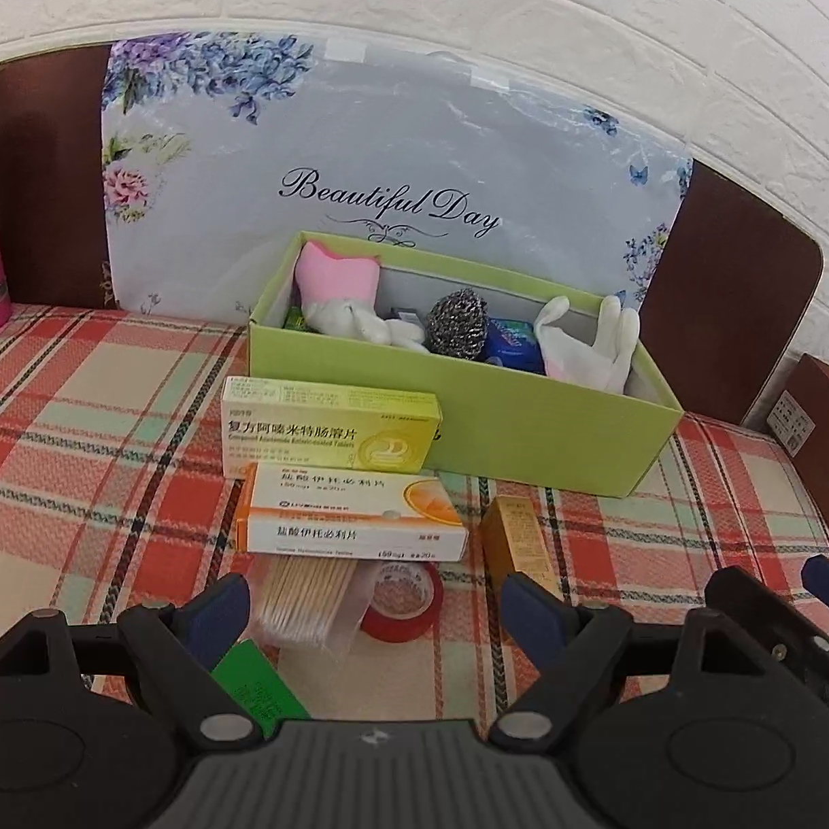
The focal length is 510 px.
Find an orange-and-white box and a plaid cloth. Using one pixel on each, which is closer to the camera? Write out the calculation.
Orange-and-white box: at (292, 511), depth: about 24.7 cm
Plaid cloth: at (69, 483), depth: about 27.6 cm
Compare the depths: 24.7 < 27.6
Answer: orange-and-white box
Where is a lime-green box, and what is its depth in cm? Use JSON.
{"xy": [507, 424], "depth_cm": 30.5}
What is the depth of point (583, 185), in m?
0.34
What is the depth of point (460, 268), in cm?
39.4
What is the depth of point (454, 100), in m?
0.30
